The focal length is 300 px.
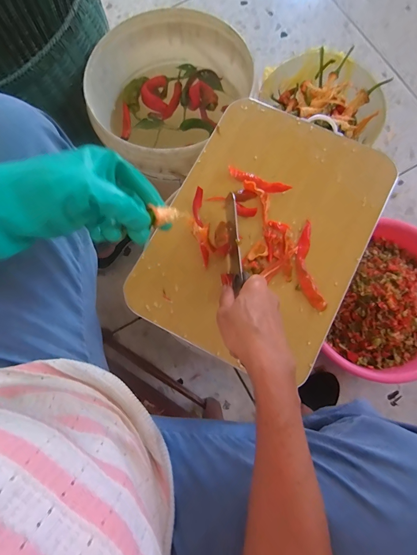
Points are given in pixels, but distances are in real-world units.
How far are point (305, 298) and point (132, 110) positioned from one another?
54.9 cm

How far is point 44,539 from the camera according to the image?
177mm

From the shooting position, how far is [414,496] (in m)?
0.26

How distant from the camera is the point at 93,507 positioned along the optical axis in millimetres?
201

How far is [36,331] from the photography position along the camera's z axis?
372mm

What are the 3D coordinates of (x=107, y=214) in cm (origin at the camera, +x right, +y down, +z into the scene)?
(-8.7, -5.4, 25.6)

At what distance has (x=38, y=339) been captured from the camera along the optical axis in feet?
1.23

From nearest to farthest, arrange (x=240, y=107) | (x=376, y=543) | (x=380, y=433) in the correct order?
1. (x=376, y=543)
2. (x=380, y=433)
3. (x=240, y=107)

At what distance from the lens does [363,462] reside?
29.4 cm

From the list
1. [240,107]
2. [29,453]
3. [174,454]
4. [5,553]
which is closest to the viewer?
[5,553]

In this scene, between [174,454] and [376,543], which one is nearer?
[376,543]

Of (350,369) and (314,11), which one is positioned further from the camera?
(314,11)

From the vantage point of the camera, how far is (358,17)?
0.96 metres

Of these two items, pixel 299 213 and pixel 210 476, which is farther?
pixel 299 213

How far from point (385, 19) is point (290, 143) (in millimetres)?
911

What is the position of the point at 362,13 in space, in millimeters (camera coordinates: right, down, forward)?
(503, -865, 966)

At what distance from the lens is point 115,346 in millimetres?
760

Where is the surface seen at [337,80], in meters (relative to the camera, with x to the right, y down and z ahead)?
(0.258, -0.394, 0.591)

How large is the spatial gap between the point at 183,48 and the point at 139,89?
0.413 feet

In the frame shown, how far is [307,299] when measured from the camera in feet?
1.39

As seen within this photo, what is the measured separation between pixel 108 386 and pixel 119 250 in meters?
0.47

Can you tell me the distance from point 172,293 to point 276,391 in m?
0.22

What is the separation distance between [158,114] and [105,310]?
514 millimetres
